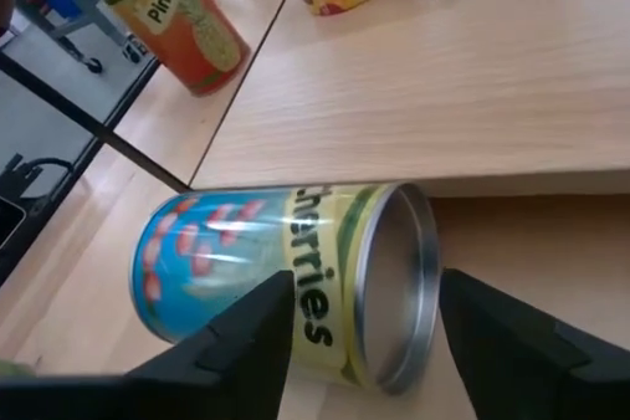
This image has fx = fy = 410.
**What's the range from the camera to the can at (349, 235), in cm?**
The depth is 10.5 cm.

**what's the side-to-side gap from the fingers to the can at (349, 235)
(in cm)**
For the can at (349, 235): 0.7 cm left.

**Point the gripper at the can at (349, 235): going by the camera picture, up or down?**
Up in the wrist-cam view.

